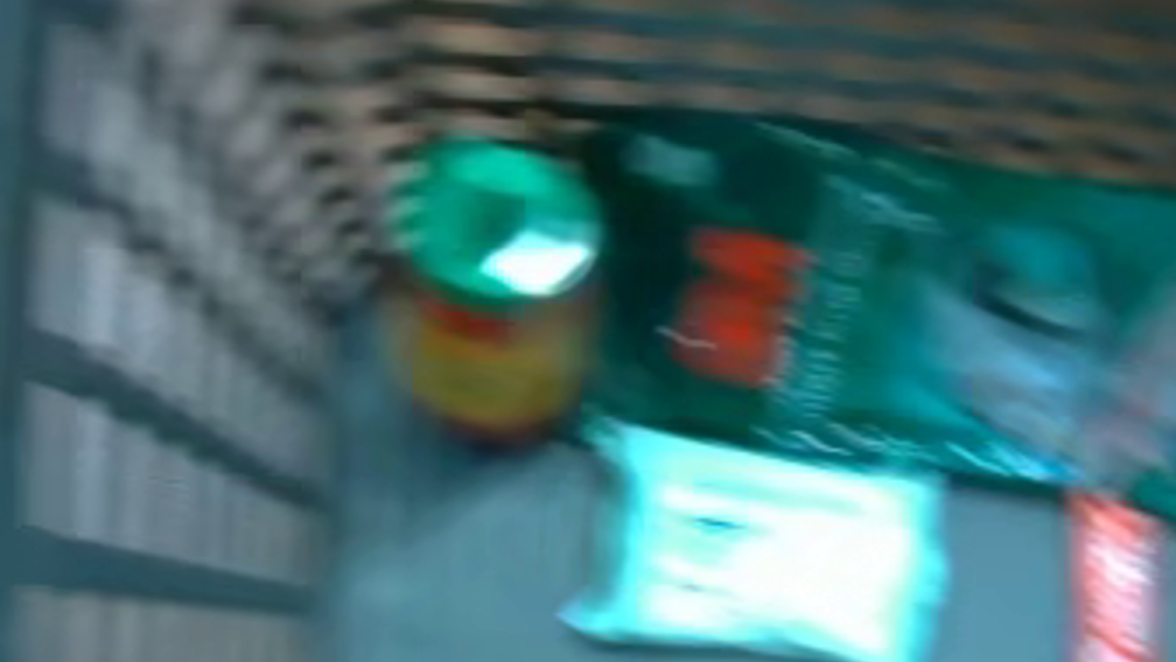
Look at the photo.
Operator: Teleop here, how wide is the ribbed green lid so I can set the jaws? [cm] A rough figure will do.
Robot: 5 cm
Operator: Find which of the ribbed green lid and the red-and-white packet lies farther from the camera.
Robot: the red-and-white packet
